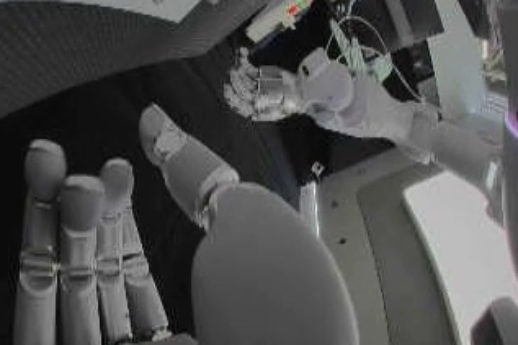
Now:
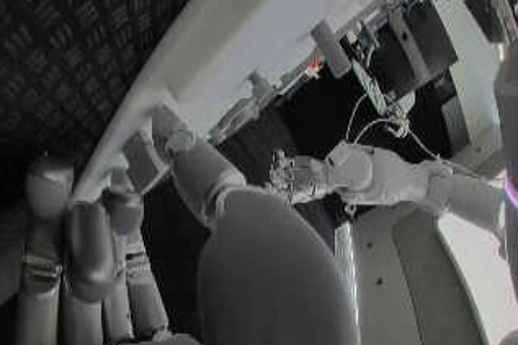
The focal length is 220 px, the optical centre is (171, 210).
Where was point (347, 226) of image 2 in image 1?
[312, 185]
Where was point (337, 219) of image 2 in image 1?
[302, 177]
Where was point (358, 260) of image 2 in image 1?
[322, 219]
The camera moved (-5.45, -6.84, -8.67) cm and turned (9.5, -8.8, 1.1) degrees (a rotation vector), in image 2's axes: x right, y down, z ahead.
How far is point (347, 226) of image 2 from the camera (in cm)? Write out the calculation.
Same point in image 1: (312, 185)
Lens distortion: too large to triangulate
Estimated depth ≈ 230.6 cm
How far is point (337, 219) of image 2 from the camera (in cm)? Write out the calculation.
Same point in image 1: (302, 177)
Lens distortion: too large to triangulate
Estimated depth ≈ 245.6 cm
